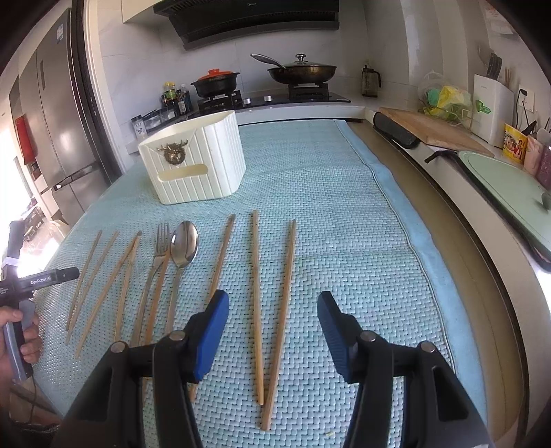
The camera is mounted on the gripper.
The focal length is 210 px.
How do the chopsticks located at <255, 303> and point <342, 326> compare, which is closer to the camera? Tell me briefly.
I'd say point <342, 326>.
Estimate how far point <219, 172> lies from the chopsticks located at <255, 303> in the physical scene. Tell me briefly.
Looks like 21.2 cm.
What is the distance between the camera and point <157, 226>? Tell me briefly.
Close to 31.7 cm.
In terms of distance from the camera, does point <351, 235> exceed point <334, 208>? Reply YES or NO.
NO
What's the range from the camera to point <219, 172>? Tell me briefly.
Roughly 31.1 cm from the viewpoint.
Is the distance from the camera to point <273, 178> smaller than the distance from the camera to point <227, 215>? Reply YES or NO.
NO
